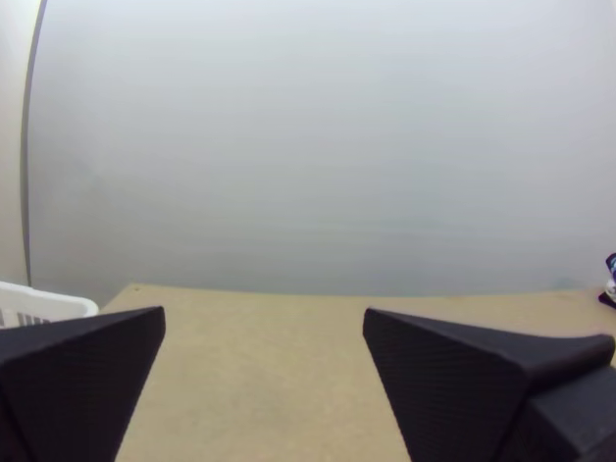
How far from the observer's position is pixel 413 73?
0.638m

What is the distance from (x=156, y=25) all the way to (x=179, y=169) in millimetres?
326

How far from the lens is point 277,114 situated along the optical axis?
0.633 metres

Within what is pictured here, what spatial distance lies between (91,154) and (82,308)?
414mm

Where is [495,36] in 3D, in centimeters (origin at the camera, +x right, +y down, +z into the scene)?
(47.3, -46.1, 62.9)

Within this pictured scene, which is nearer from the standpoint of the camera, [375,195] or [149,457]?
[149,457]

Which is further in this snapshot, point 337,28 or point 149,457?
point 337,28

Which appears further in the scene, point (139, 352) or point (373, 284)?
point (373, 284)

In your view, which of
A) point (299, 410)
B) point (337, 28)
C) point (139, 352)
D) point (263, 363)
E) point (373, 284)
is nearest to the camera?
point (139, 352)

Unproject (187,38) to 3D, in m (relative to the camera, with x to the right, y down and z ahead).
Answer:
(-0.234, -0.397, 0.581)

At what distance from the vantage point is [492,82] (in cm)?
65.5

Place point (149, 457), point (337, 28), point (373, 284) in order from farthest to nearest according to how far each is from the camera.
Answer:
point (373, 284)
point (337, 28)
point (149, 457)

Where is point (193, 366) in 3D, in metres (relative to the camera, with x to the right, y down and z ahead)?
(-0.105, 0.129, 0.290)

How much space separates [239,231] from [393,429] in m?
0.513

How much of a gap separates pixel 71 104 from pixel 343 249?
68.8cm

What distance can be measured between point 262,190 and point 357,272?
26.4cm

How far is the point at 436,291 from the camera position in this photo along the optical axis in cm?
75.0

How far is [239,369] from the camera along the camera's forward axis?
11.73 inches

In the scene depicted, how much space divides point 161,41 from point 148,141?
21.9 cm

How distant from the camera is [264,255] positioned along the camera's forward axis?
0.690 m

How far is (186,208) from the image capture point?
2.146ft

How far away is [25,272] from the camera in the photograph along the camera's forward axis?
650 millimetres

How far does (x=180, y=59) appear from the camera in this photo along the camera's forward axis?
1.933 feet
